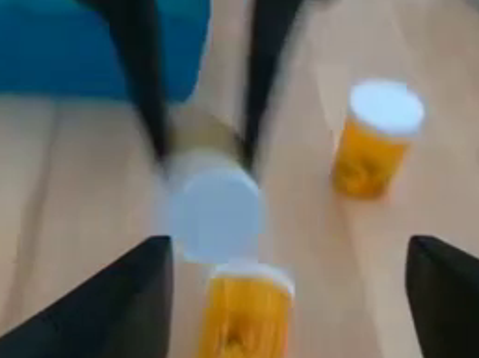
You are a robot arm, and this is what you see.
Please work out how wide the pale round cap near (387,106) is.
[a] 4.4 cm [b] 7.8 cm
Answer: [a] 4.4 cm
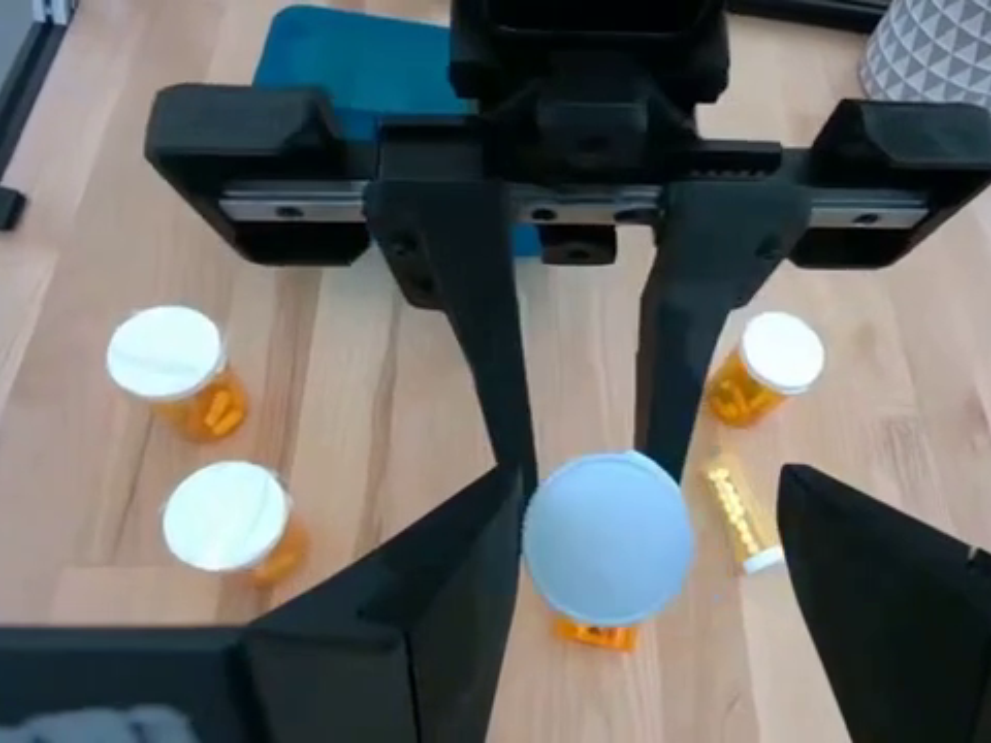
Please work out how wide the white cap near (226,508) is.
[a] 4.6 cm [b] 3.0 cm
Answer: [a] 4.6 cm
